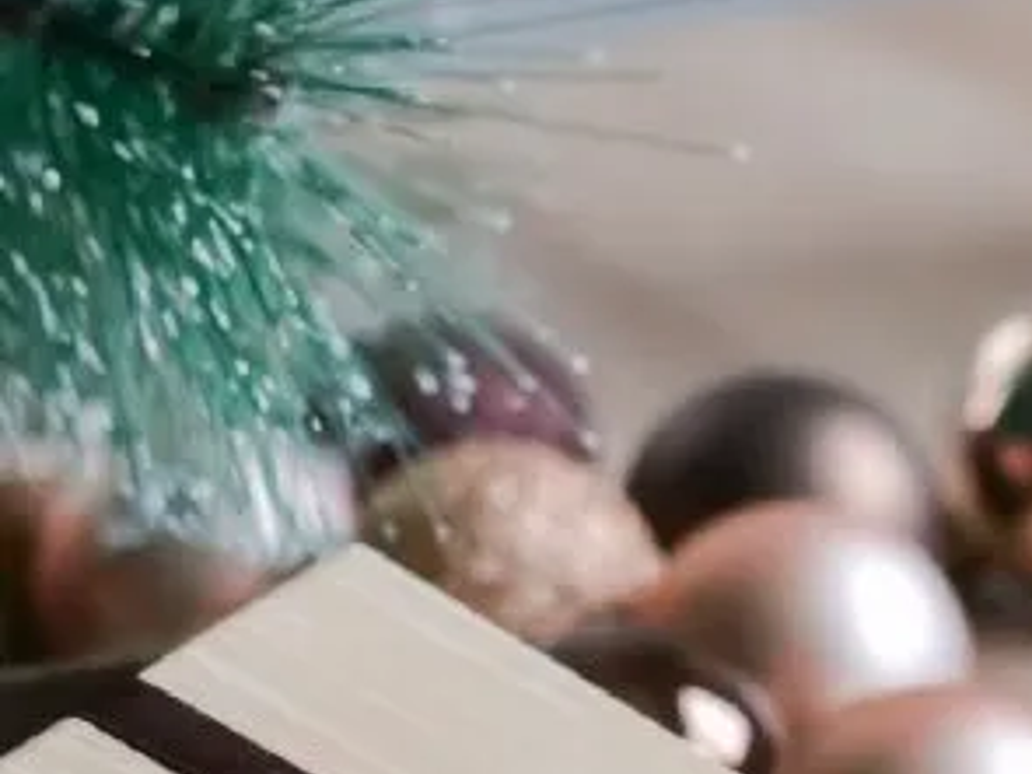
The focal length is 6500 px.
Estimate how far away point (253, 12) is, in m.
0.596
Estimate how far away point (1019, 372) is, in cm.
71.7
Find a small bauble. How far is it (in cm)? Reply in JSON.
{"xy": [809, 607], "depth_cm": 67.3}
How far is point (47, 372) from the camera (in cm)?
60.6
